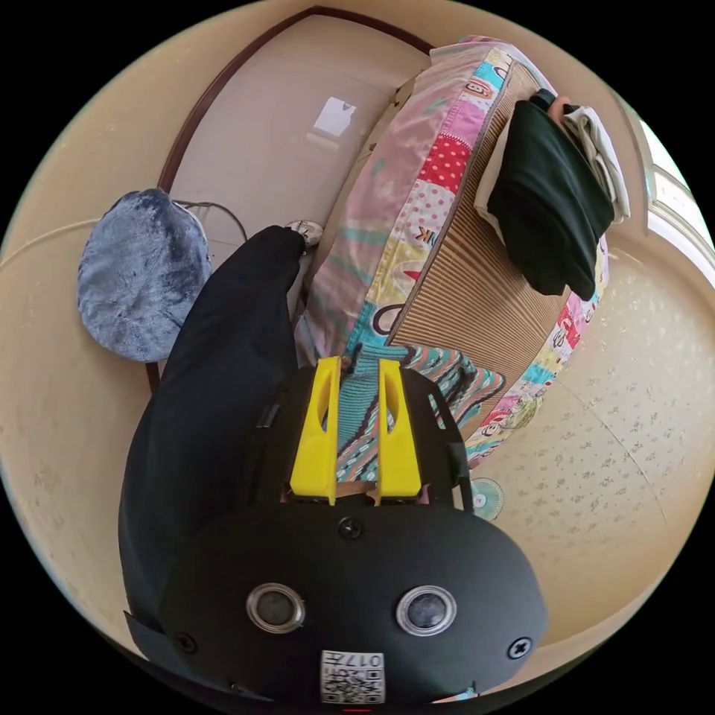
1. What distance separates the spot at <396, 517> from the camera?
4.9 centimetres
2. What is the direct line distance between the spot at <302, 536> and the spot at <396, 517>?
2.6 centimetres
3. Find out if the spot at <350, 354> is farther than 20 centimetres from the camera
Yes
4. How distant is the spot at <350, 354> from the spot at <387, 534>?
40.4 centimetres
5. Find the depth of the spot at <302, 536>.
4.4 centimetres
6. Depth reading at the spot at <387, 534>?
4.5 centimetres
